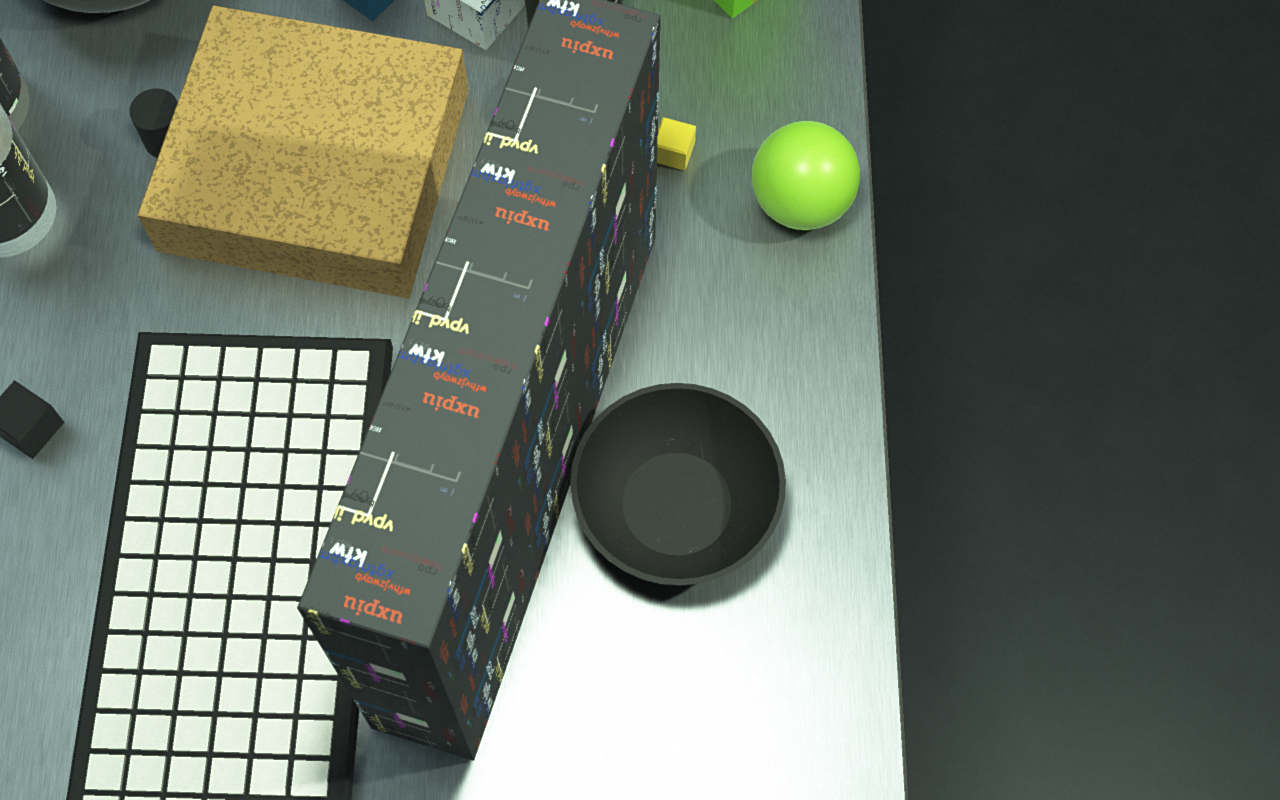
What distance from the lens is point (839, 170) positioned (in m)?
0.908

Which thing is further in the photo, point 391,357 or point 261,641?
point 391,357

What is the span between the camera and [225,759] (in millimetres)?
823

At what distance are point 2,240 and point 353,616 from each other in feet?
1.280

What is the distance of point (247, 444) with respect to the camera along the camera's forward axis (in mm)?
887

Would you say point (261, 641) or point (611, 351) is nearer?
point (261, 641)

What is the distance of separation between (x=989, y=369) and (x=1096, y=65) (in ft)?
1.234

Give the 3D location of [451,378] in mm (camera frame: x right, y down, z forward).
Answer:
(-74, -8, 694)

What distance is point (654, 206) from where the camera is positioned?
91.0 centimetres

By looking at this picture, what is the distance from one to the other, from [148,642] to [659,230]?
0.337 m

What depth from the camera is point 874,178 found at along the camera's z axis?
1.809 metres

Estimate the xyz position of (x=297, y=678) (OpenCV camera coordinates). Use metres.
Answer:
(-0.162, 0.132, 0.841)

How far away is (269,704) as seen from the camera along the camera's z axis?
32.79 inches

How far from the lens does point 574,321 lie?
76.6 centimetres

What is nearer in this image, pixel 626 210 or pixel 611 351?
pixel 626 210

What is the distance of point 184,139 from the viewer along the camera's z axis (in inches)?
36.40

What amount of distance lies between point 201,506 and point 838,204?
35.6 centimetres
